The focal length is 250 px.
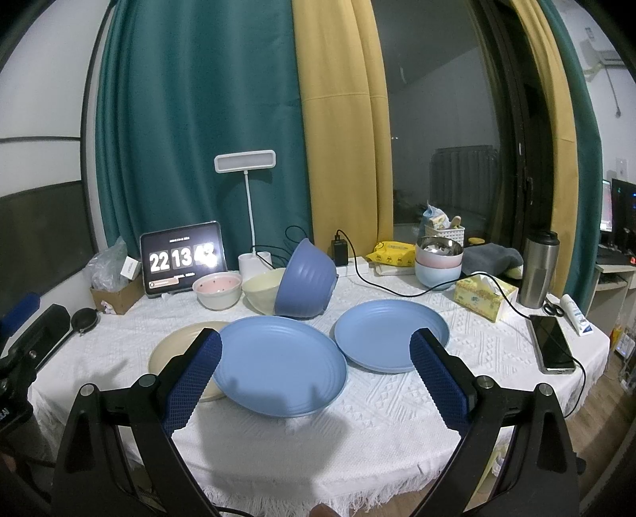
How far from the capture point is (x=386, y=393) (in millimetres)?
283

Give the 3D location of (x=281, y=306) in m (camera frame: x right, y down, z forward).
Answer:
(-0.060, 0.083, 0.425)

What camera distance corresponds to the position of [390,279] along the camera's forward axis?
2.026 feet

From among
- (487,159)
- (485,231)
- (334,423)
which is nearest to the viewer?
(334,423)

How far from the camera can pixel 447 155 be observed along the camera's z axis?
3.417 ft

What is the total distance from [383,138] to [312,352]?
0.542 m

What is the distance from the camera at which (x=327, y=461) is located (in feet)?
0.641

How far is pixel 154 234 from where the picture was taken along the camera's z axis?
0.585 m

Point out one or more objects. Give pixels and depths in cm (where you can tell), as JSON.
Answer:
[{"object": "dark blue bowl", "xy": [306, 278], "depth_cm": 41.5}, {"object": "steel tumbler", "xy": [539, 269]}, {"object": "cream bowl", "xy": [262, 292], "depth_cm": 45.1}, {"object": "tablet clock", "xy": [183, 259], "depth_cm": 60.7}, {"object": "desk lamp", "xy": [247, 163], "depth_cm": 56.1}, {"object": "phone", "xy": [553, 350]}]

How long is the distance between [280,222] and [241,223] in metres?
0.112

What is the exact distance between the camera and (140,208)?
627mm

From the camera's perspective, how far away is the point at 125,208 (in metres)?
0.604

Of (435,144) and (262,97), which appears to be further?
(435,144)

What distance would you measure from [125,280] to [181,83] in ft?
1.919

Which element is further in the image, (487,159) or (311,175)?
(487,159)

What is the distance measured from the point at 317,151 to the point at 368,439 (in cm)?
62.3

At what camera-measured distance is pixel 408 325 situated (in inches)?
15.88

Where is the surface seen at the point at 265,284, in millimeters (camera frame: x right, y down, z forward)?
(-112, 55, 545)
